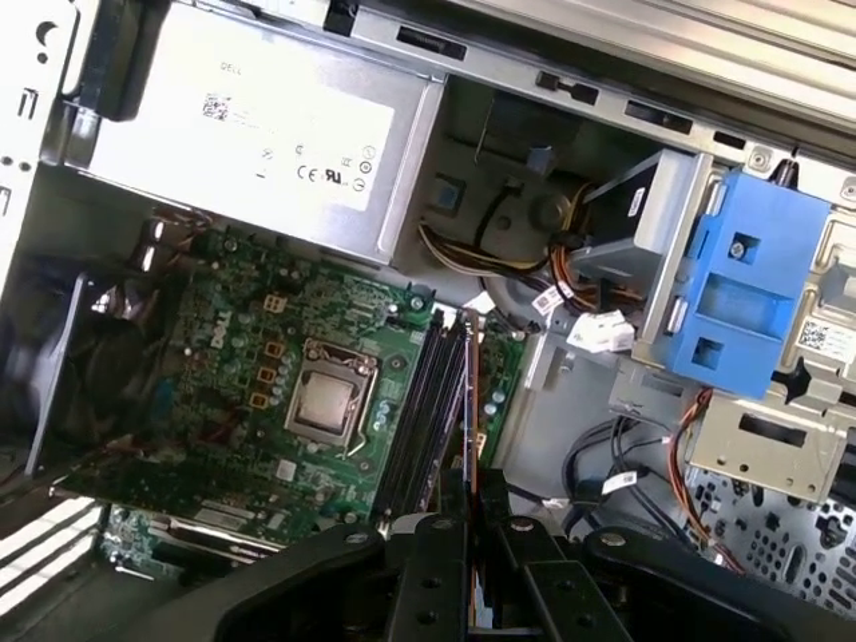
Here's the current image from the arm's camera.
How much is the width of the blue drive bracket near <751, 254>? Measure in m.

My estimate is 0.042 m.

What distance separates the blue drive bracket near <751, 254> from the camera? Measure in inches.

Its depth is about 8.1 in.

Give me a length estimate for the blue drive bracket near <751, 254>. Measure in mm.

81 mm.

